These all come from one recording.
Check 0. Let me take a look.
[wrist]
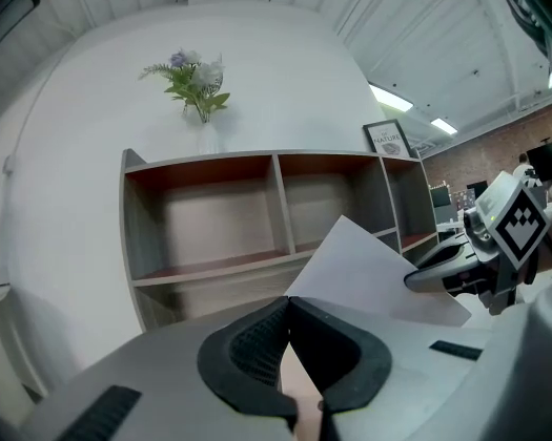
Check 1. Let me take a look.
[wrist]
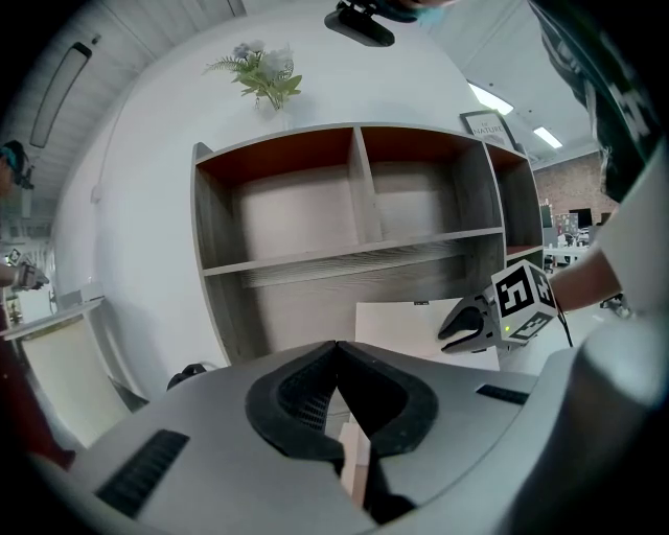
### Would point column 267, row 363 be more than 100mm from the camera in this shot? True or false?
False

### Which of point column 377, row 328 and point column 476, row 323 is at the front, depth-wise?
point column 476, row 323

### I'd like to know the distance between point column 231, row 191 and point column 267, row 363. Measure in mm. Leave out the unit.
439

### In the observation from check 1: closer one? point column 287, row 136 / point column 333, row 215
point column 287, row 136

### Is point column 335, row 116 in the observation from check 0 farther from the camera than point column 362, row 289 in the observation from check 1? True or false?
True

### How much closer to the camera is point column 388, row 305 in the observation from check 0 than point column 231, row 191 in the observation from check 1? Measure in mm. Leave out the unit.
170

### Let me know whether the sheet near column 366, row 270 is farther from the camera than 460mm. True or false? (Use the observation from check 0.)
False

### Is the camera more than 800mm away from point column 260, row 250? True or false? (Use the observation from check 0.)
False

